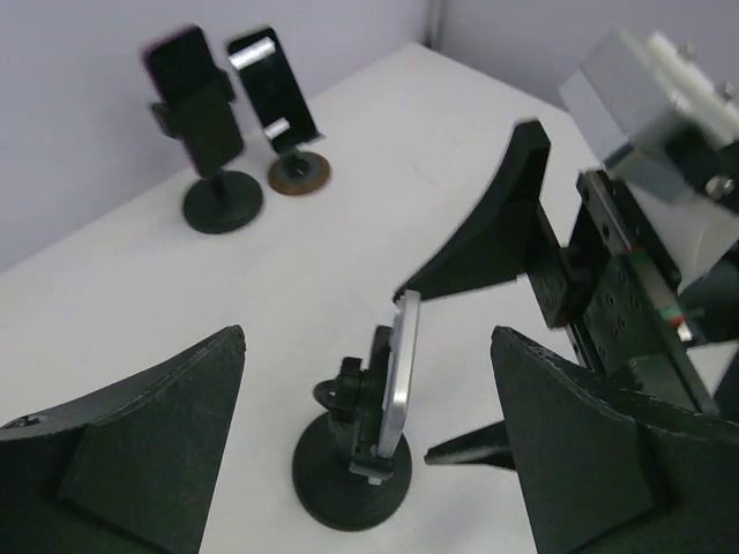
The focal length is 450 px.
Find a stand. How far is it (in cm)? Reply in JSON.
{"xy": [350, 489], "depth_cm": 40.0}
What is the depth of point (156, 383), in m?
0.095
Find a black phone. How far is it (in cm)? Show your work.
Position in the image: (258, 57)
Edges: (250, 100), (294, 79)
Size in the image = sqrt((294 - 250)^2 + (100 - 79)^2) = 49 px
Real size ≈ 6.3 cm
Distance from the camera = focal length * real size / size in the image = 450 * 6.3 / 49 = 57.9 cm
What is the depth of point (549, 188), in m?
0.645
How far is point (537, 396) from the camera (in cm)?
10.8
